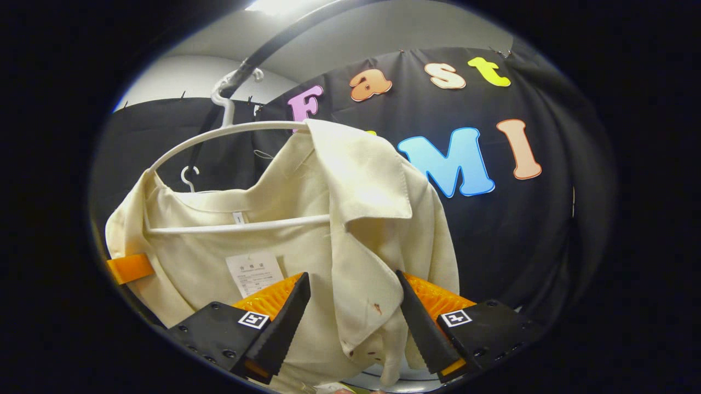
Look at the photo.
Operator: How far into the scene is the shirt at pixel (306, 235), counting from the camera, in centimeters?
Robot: About 14.7 centimeters
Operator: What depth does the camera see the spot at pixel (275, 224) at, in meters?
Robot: About 0.140 meters
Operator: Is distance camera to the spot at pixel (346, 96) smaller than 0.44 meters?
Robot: Nope
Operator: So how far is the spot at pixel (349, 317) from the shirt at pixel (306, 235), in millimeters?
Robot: About 94 millimeters
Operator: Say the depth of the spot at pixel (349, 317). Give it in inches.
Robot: About 4.8 inches
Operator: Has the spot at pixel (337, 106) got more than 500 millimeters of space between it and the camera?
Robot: Yep
